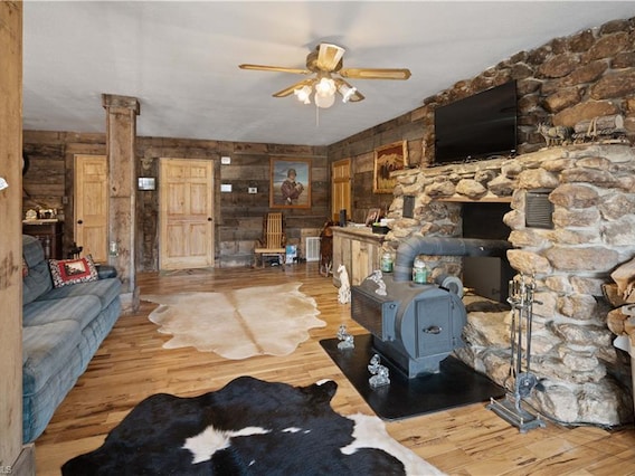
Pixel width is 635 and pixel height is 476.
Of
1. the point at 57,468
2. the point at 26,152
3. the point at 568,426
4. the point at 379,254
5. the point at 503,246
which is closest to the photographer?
the point at 57,468

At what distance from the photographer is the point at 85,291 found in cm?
318

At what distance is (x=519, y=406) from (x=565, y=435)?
0.25m

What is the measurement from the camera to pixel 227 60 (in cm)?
306

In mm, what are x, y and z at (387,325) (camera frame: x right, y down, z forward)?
(486, 609, 2471)

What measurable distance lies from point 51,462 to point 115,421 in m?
0.35

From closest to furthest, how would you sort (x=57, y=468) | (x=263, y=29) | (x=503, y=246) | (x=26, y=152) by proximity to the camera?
(x=57, y=468) → (x=263, y=29) → (x=503, y=246) → (x=26, y=152)

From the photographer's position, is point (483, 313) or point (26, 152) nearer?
point (483, 313)

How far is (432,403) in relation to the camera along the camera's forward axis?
2.24 meters

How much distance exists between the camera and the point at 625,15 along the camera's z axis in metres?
2.22

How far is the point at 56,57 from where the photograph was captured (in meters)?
3.04

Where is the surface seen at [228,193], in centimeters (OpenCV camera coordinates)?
(-177, -88, 712)

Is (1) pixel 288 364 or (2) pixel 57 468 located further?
(1) pixel 288 364

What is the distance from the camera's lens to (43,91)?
13.1ft

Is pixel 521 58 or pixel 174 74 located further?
pixel 174 74

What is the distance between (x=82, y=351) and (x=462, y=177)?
10.5 feet

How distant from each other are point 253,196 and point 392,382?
5.46m

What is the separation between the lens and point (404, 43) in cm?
270

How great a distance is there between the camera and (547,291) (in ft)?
7.29

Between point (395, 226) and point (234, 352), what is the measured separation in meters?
2.12

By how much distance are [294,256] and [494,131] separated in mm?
4891

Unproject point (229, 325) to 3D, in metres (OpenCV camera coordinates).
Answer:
(-0.89, 0.89, 3.64)

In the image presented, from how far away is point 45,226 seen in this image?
5.87 metres
